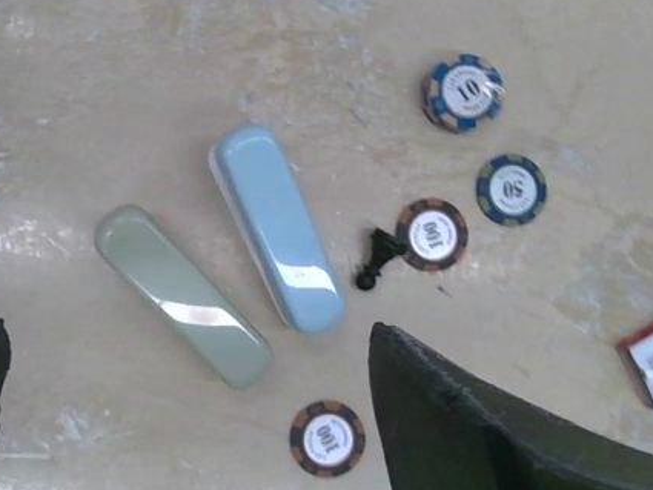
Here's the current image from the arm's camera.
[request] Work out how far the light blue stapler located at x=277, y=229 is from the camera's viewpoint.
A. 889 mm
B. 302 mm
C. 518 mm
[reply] B.
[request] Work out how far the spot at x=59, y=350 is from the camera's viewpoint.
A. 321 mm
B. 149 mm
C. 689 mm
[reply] A.
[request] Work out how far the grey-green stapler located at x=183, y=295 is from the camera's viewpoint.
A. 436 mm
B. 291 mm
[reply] B.
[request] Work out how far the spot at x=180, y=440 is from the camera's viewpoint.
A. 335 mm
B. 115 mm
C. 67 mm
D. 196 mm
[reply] A.
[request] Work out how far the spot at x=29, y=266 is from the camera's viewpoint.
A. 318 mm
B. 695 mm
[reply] A.
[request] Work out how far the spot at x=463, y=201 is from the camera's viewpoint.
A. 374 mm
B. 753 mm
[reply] A.
